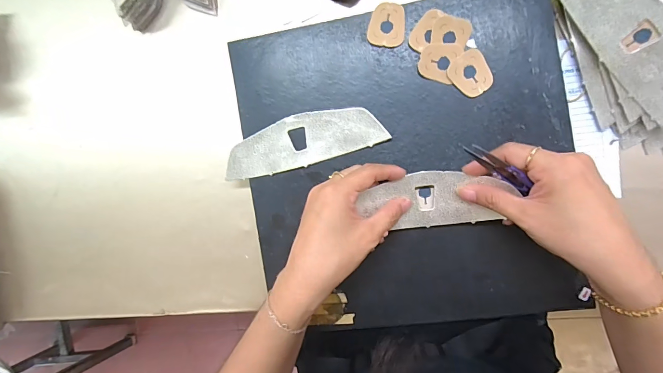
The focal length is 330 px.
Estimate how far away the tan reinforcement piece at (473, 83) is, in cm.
29.8
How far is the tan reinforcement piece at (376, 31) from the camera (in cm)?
30.5
